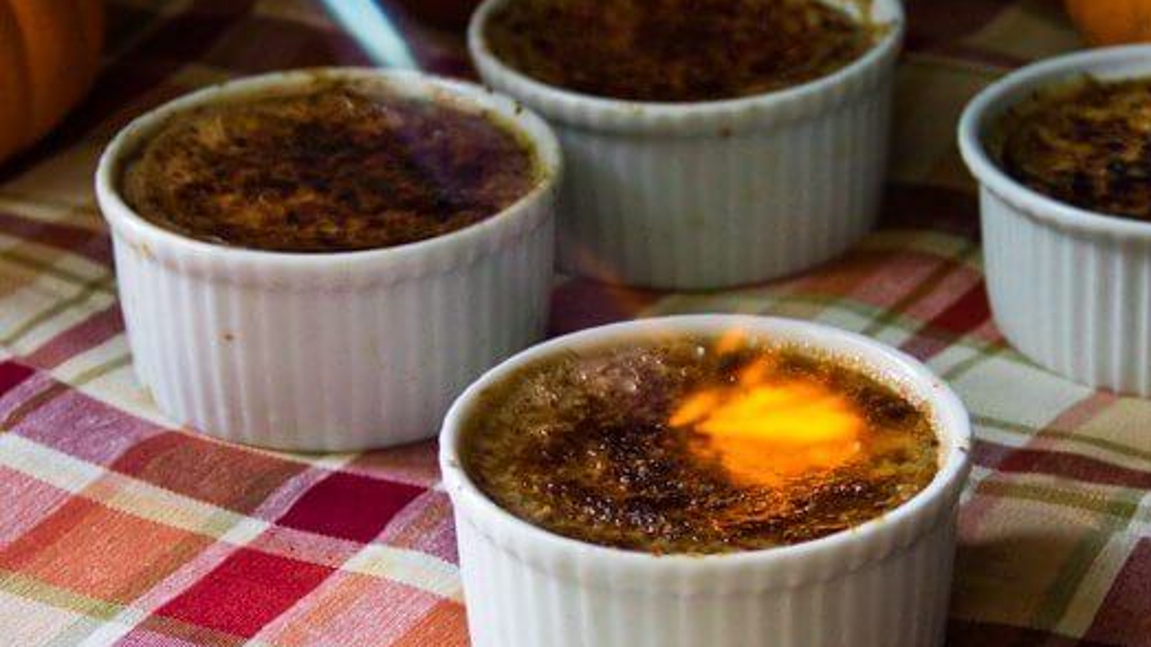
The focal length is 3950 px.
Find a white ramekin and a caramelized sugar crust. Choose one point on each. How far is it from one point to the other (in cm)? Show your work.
White ramekin: at (714, 610), depth: about 64.8 cm
Caramelized sugar crust: at (687, 469), depth: about 68.0 cm
Offset in the image plane: about 2.1 cm
Depth offset = 68.0 - 64.8 = 3.2 cm
Distance = sqrt(offset in the image plane^2 + depth offset^2) = sqrt(2.1^2 + 3.2^2) = 3.8 cm
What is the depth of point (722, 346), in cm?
71.6
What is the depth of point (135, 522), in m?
0.736
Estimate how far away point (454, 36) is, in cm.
92.7
